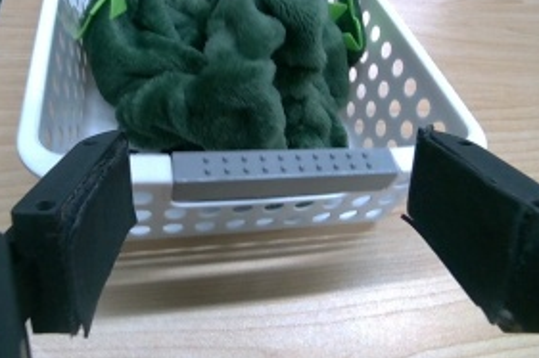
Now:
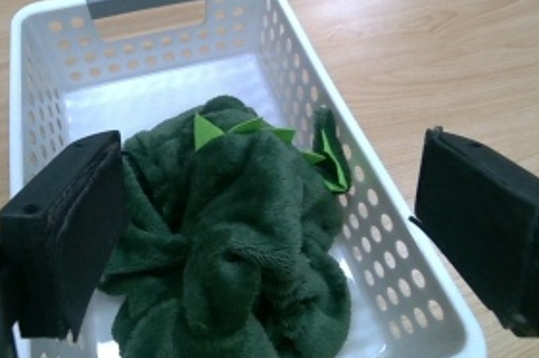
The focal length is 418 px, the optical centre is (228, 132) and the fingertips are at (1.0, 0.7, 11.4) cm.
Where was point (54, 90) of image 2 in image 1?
out of view
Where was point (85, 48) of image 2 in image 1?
out of view
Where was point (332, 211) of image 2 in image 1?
[342, 75]
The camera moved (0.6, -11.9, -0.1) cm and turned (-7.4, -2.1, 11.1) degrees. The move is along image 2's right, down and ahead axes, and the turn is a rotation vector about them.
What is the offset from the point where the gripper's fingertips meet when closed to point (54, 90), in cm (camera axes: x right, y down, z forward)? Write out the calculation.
Same point in image 1: out of view, so can't triangulate
Depth ≈ 29.8 cm
Right of the camera = (x - centre x) * depth / focal length = (54 - 228) * 29.8 / 418 = -12.4 cm
Down from the camera = (y - centre y) * depth / focal length = (90 - 132) * 29.8 / 418 = -3.0 cm
From the fingertips = (right, down, depth) - fingertips = (-12.4, -3.0, 29.8) - (1.0, 0.7, 11.4) = (-13.4, -3.7, 18.4) cm
If I closed now, would that point be between the fingertips? no
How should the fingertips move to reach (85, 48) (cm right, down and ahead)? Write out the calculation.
Same point in image 1: out of view, so can't triangulate
Depth ≈ 29.4 cm
Right of the camera = (x - centre x) * depth / focal length = (85 - 228) * 29.4 / 418 = -10.1 cm
Down from the camera = (y - centre y) * depth / focal length = (48 - 132) * 29.4 / 418 = -5.9 cm
From the fingertips = (right, down, depth) - fingertips = (-10.1, -5.9, 29.4) - (1.0, 0.7, 11.4) = (-11.1, -6.6, 18.0) cm
If I closed now, would that point be between the fingertips? no
